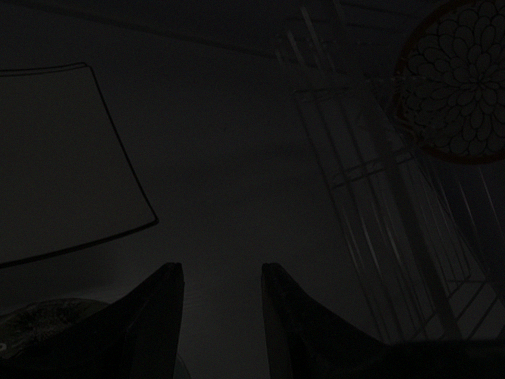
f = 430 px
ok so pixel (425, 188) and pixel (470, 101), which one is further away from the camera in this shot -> pixel (425, 188)
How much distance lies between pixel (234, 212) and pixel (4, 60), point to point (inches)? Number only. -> 12.9
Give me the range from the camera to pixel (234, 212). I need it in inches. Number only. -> 21.6
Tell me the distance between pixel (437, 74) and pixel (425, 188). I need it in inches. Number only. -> 13.4
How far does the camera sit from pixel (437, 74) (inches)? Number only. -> 22.1
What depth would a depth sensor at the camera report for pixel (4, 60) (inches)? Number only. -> 19.7
